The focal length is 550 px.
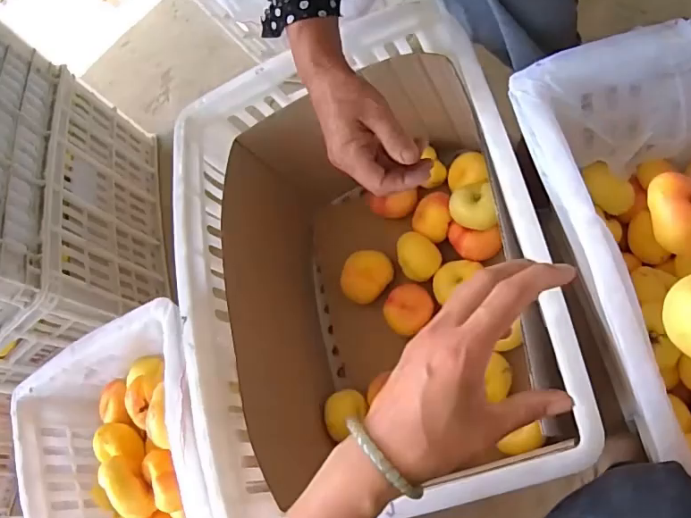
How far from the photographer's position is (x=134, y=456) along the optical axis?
58.8cm

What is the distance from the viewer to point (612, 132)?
522mm

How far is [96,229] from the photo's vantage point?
842 mm

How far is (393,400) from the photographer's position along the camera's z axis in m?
0.281

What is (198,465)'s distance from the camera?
0.485 meters

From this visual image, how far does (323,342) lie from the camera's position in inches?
31.23

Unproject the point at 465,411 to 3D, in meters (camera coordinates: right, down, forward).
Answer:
(0.060, 0.077, 0.265)

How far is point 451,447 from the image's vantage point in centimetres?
26.6

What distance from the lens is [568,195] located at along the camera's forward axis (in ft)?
1.329

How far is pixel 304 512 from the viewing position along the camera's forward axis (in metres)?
0.283
